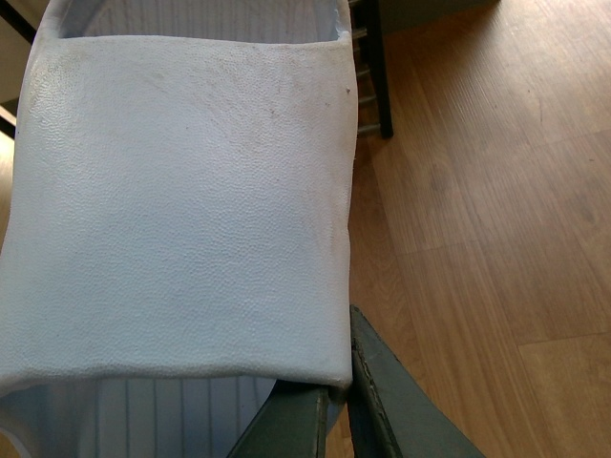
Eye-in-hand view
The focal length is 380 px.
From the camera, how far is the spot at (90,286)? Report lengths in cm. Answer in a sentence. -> The range from the camera to the spot at (90,286) is 6.8 centimeters.
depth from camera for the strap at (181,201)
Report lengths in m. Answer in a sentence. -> The strap at (181,201) is at a depth of 0.073 meters.
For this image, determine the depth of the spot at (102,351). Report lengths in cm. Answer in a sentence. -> From the lens, the spot at (102,351) is about 6.3 centimeters away.
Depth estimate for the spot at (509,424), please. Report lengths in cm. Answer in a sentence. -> The distance between the lens and the spot at (509,424) is 44.1 centimeters.
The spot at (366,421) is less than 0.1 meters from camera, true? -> Yes
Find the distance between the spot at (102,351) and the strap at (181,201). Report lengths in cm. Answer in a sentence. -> The vector from the spot at (102,351) to the strap at (181,201) has a length of 3.0 centimeters.
